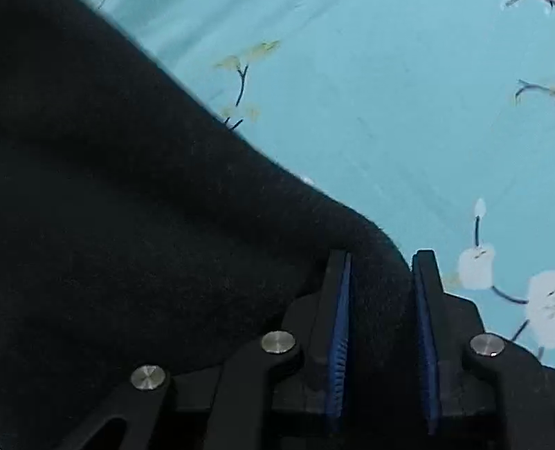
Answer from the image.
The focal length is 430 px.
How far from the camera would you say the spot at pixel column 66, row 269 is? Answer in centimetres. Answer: 14.0 cm
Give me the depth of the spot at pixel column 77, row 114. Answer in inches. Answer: 6.0 in
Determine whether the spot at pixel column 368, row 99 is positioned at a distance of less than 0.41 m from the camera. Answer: Yes
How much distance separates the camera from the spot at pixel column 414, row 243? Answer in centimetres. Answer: 16.0 cm
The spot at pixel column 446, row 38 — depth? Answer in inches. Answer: 8.1 in
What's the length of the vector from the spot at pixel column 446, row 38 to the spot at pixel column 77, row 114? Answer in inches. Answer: 7.5 in
